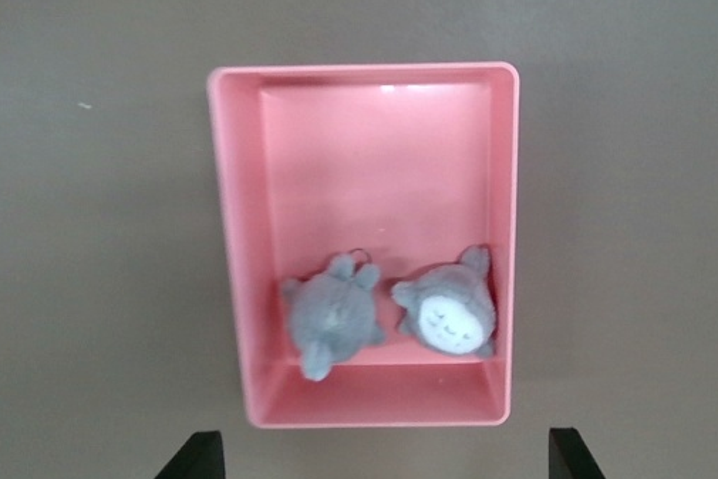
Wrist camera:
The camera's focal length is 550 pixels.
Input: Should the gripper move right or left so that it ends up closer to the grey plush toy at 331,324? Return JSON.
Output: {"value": "left"}
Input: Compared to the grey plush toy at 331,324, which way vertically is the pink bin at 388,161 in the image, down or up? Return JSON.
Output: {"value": "up"}
